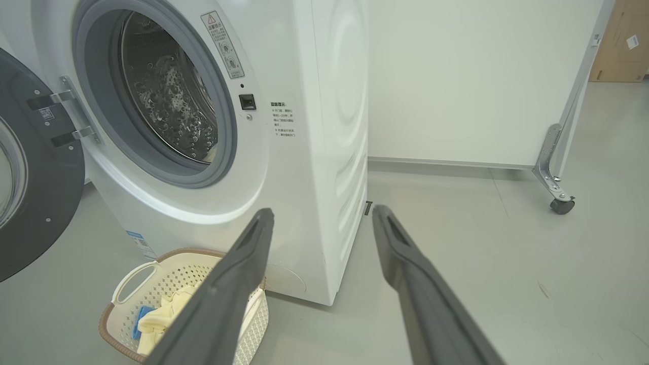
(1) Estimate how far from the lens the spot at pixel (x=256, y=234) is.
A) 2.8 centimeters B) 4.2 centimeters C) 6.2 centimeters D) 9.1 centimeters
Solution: D)
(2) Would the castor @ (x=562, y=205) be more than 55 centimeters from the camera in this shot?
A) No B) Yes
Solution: B)
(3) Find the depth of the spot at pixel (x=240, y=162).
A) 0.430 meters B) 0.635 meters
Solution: A)
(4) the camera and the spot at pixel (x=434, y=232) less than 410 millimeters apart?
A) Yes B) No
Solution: B)
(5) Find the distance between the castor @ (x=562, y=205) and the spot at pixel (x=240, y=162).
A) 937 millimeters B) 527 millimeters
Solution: A)
